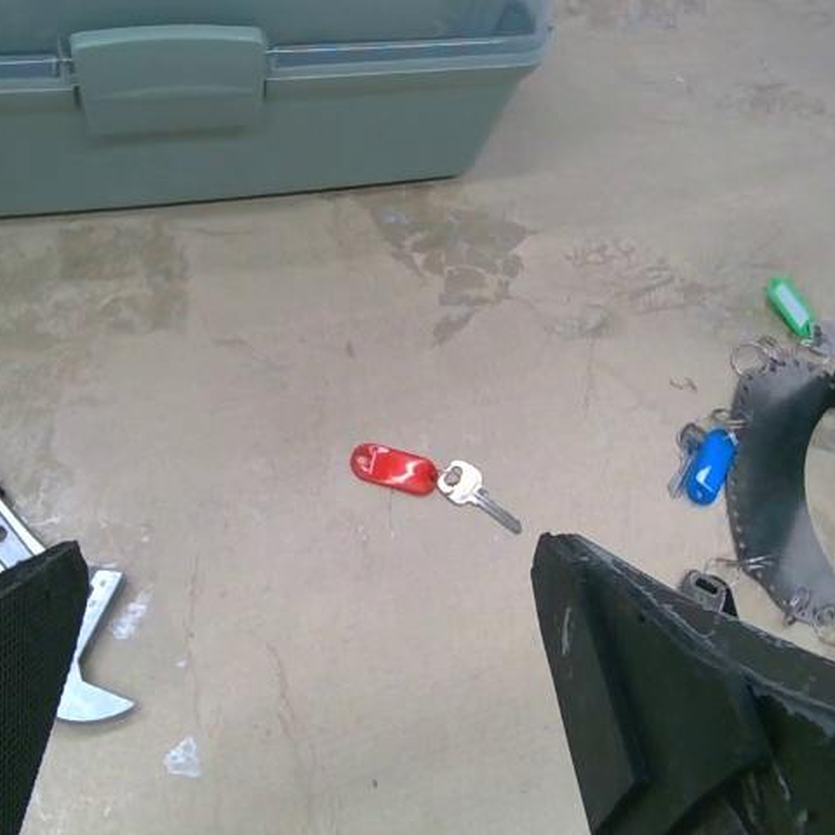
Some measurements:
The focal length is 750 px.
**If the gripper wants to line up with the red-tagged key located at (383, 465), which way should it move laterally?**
right

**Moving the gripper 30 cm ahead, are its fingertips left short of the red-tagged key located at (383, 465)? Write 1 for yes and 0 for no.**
0

